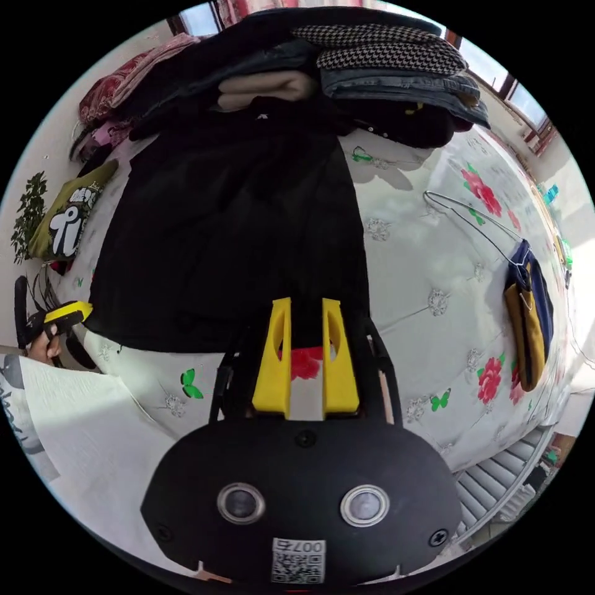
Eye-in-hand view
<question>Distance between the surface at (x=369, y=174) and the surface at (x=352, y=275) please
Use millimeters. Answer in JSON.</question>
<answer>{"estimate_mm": 169}</answer>
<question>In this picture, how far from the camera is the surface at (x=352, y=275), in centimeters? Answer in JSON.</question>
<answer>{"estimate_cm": 17.9}</answer>
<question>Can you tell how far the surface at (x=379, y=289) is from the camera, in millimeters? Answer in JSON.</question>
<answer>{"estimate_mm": 179}</answer>
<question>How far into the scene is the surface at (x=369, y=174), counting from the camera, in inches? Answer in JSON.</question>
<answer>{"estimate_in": 8.0}</answer>
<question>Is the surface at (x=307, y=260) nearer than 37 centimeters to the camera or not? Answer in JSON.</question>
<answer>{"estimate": true}</answer>
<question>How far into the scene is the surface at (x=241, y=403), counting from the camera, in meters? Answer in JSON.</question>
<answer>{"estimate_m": 0.059}</answer>
